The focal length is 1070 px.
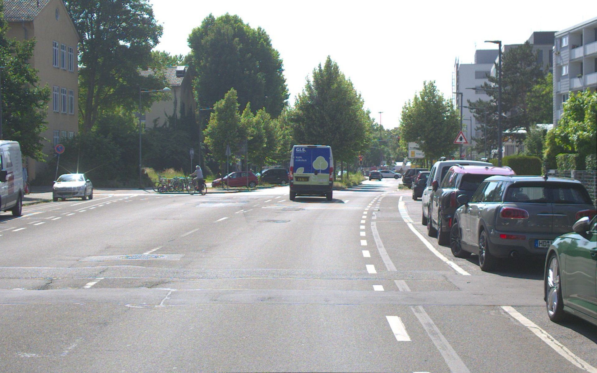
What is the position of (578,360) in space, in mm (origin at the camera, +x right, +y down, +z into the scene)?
(2213, 1389, 8372)

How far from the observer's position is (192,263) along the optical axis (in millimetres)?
16076

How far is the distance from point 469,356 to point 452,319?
198cm

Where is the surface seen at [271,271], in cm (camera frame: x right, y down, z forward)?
(-35, 123, 1487)

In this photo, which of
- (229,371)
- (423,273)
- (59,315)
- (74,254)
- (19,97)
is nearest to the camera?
(229,371)

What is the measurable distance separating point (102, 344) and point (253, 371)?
5.57ft

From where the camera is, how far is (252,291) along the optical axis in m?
12.6

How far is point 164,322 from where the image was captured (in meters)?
10.1

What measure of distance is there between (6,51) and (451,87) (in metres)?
35.5

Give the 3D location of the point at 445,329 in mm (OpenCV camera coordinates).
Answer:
(1380, 1358, 9897)

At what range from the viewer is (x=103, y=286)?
1301 centimetres

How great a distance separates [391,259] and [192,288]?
5061mm

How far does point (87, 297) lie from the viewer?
11.9 m

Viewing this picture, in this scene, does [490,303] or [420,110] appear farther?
[420,110]

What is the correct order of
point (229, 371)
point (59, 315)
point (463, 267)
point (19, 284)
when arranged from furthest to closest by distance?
1. point (463, 267)
2. point (19, 284)
3. point (59, 315)
4. point (229, 371)

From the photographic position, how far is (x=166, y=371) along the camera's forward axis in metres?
7.75

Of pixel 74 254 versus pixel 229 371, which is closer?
pixel 229 371

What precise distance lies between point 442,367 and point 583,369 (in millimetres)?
1053

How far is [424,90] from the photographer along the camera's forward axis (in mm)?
79251

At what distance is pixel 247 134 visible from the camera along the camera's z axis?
79876 millimetres

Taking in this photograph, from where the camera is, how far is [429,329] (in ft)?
32.4

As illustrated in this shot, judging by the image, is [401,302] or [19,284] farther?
[19,284]

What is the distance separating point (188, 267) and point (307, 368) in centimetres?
764
